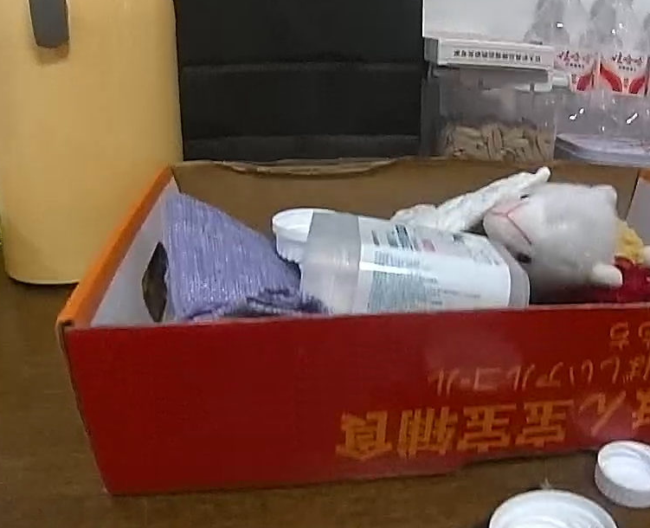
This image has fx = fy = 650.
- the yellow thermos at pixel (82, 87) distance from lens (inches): 14.3
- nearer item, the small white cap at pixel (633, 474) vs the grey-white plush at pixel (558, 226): small white cap
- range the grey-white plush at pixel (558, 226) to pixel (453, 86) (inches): 10.8
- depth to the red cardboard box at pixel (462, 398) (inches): 8.2
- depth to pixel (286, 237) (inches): 11.7
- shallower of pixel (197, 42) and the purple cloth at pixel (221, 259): purple cloth at pixel (221, 259)
